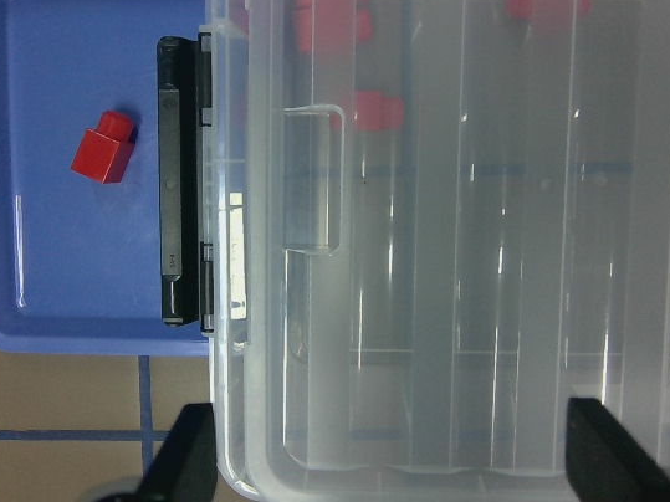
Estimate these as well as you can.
Right or left: which way to slide the gripper toward the small red plastic block seen at x=106, y=148? Answer in a sentence.
Horizontally, the small red plastic block seen at x=106, y=148 is offset from the gripper to the left.

Tell me the along-axis distance from the gripper's tips to the small red plastic block seen at x=106, y=148. In cm, please. Answer in a sentence.
Ignoring sideways offset, the small red plastic block seen at x=106, y=148 is ahead of the fingertips along the gripper's pointing direction by 31.5 centimeters.

